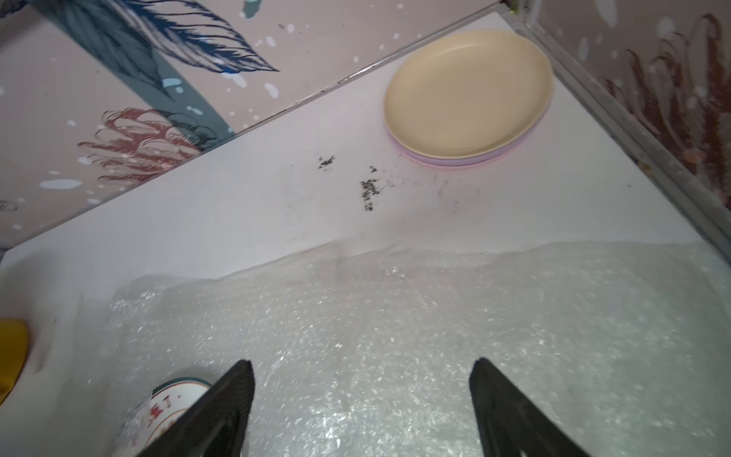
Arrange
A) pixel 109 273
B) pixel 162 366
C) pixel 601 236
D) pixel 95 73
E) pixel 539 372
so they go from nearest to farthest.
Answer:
pixel 539 372 < pixel 601 236 < pixel 162 366 < pixel 95 73 < pixel 109 273

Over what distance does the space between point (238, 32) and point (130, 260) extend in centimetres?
40.1

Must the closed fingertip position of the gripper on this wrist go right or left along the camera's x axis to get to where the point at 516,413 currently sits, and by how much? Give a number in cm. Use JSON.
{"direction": "right", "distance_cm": 4.1}

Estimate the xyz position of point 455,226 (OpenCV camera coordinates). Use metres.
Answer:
(0.109, 0.000, 0.305)

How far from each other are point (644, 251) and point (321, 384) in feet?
1.127

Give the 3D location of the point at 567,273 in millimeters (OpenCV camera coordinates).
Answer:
(202, 44, 254)

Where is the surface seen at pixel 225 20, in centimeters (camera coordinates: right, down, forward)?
(-20.8, -28.7, 38.4)

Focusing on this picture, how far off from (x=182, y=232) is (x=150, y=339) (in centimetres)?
15.7

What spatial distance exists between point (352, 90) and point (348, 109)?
4.0cm

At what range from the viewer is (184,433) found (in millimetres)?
62

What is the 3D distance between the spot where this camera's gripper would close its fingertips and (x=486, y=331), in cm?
20.6

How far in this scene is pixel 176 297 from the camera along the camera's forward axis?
0.384 metres

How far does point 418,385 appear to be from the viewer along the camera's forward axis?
0.833 ft

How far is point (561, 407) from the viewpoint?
218 mm

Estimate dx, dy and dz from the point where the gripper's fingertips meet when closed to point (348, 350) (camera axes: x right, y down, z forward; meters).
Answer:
(-0.017, 0.079, 0.190)

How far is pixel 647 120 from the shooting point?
319 mm

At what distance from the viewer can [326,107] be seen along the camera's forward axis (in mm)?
449

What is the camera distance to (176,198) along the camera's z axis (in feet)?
1.554

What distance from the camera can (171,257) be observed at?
420 mm

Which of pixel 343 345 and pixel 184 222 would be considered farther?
pixel 184 222

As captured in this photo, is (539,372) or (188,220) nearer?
(539,372)

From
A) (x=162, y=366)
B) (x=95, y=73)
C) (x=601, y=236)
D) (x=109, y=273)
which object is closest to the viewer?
(x=601, y=236)

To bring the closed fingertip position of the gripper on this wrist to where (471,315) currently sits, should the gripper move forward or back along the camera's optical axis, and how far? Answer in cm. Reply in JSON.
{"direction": "forward", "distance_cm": 16.9}

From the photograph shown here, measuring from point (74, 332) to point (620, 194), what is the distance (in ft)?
2.570

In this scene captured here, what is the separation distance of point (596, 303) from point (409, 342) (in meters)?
0.177

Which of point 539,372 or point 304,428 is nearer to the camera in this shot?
point 539,372

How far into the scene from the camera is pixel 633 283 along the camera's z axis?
23.5 cm
